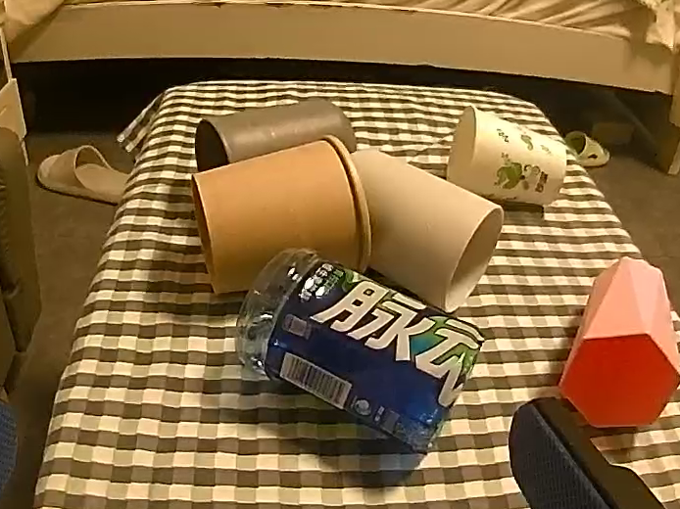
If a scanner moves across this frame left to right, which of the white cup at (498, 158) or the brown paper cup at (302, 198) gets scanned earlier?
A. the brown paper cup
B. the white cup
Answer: A.
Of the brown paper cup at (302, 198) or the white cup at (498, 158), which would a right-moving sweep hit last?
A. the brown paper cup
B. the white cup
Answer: B.
